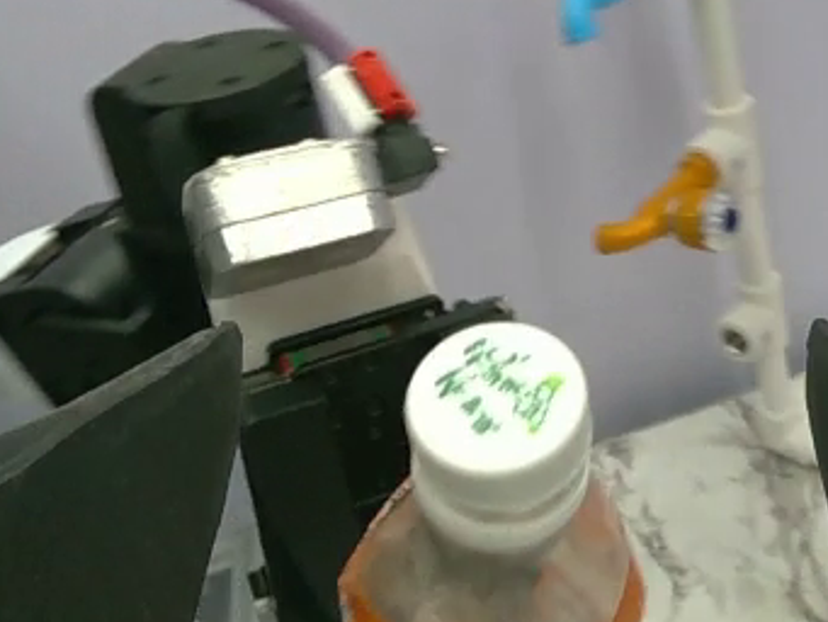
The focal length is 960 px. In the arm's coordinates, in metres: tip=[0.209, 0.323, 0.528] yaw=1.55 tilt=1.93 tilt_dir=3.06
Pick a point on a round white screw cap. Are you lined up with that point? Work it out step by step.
Round white screw cap: pixel (494, 406)
Spot straight below the gripper: (545, 448)
Gap right in the picture ~ -0.007 m
Gap up in the picture ~ 0.004 m
Picture right, in the arm's axes = (cos(yaw), sin(yaw)) = (cos(1.55), sin(1.55)) = (0.021, 1.000)
Picture up, in the arm's axes = (-sin(yaw), cos(yaw)) = (-1.000, 0.021)
Move = gap right * picture right + gap up * picture up = -0.007 * (0.021, 1.000) + 0.004 * (-1.000, 0.021) = (-0.004, -0.007) m
New position = tip + move = (0.209, 0.323) + (-0.004, -0.007) = (0.205, 0.316) m
Distance to move = sqrt((-0.004)**2 + (-0.007)**2) = 0.008 m
Lined up (within 0.02 m)? 0.008 < 0.02, so yes
